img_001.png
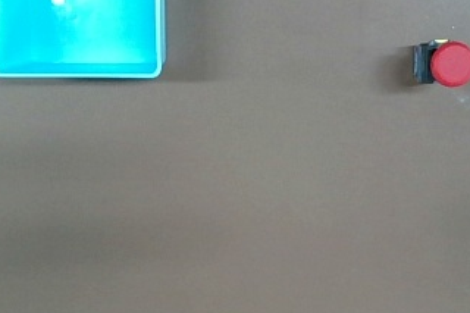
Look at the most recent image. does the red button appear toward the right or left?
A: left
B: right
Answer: B
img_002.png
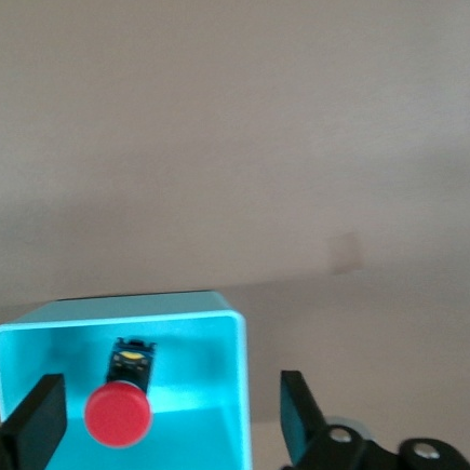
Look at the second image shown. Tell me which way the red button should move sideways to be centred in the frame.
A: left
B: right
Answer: B
